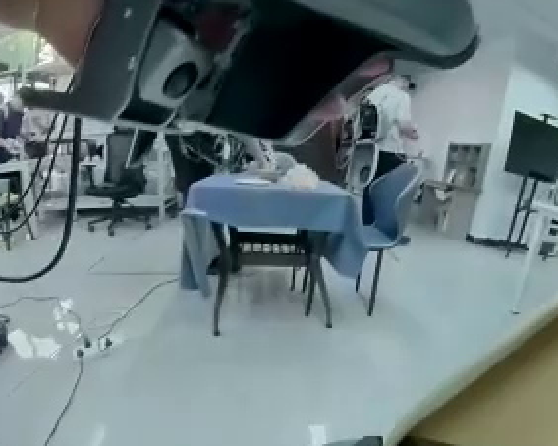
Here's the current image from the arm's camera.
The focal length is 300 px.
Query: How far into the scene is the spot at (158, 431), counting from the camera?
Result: 82.6 centimetres
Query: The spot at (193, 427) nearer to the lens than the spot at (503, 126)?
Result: yes
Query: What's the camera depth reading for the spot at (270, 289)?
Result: 179.2 centimetres
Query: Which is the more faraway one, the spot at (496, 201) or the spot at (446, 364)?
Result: the spot at (496, 201)
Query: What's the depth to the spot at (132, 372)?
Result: 109.6 centimetres
